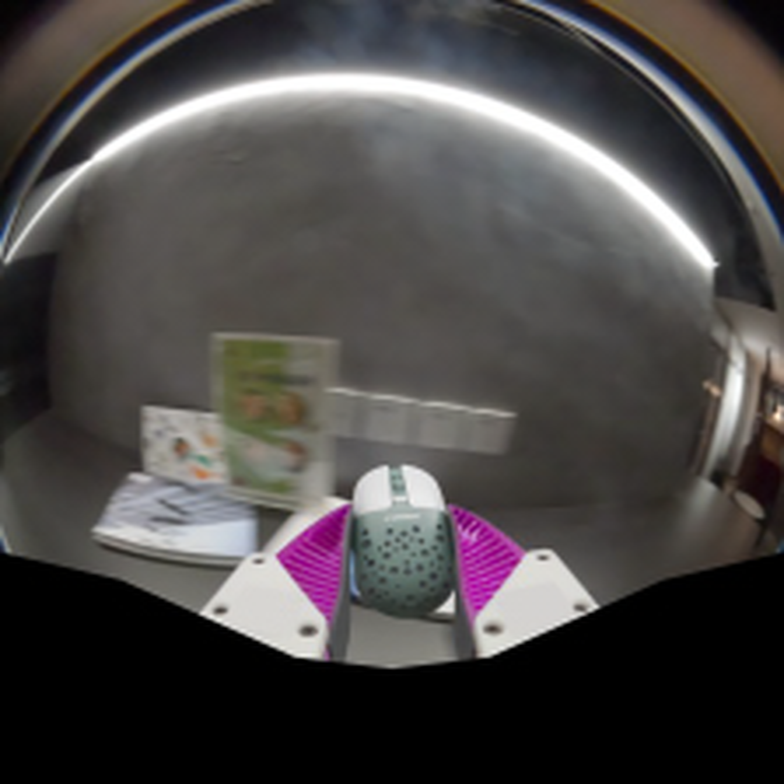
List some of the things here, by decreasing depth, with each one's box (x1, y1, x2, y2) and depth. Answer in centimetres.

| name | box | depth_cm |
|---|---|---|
| white power socket | [462, 410, 518, 455] | 58.7 |
| white power socket | [416, 402, 469, 452] | 57.9 |
| white power socket | [364, 396, 416, 444] | 56.8 |
| white power socket | [326, 388, 364, 438] | 55.7 |
| white patterned card | [144, 406, 228, 483] | 51.4 |
| green framed poster | [214, 332, 340, 508] | 47.8 |
| white book | [91, 472, 262, 567] | 36.5 |

